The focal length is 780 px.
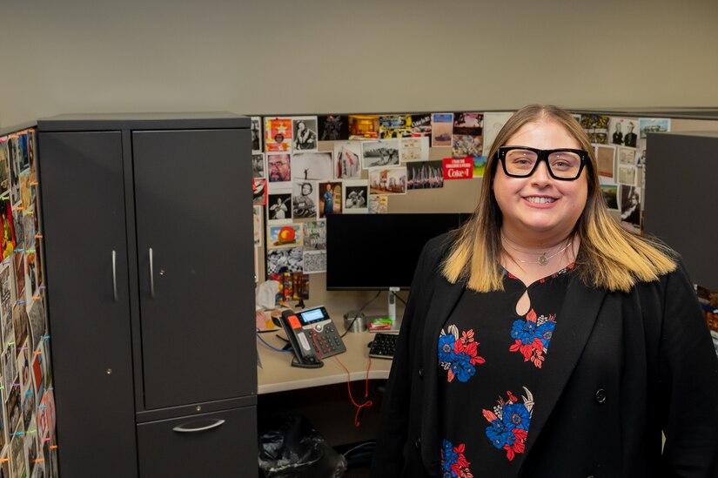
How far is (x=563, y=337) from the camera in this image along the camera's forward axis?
147 centimetres

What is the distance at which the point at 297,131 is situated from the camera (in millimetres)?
3094

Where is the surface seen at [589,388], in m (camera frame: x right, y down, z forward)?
(0.43, 0.28, 1.45)

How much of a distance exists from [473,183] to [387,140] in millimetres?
428

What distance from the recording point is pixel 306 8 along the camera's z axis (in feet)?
10.1

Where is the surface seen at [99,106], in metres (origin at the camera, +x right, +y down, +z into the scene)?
(-0.96, -0.49, 2.88)

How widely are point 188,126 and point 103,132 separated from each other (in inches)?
9.7

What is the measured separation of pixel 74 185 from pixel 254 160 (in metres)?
0.90

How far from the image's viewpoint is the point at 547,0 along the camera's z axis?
11.1 feet

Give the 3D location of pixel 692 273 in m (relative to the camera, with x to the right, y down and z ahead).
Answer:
(0.76, 0.08, 1.77)

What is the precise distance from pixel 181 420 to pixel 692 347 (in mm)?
1637

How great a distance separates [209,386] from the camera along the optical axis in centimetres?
250

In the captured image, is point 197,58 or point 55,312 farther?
point 197,58

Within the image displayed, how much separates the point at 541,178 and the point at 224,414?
1479mm

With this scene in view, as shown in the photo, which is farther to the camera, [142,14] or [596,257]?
[142,14]

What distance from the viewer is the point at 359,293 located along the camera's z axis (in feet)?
10.8

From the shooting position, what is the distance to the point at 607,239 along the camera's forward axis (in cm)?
154

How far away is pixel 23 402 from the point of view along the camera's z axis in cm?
188

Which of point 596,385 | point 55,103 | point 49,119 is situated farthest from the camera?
point 55,103

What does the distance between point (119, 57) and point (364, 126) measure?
974mm

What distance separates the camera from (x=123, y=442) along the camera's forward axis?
96.5 inches

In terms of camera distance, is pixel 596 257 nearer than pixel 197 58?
Yes

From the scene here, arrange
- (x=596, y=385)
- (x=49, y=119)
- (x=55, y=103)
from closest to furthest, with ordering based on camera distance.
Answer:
(x=596, y=385), (x=49, y=119), (x=55, y=103)
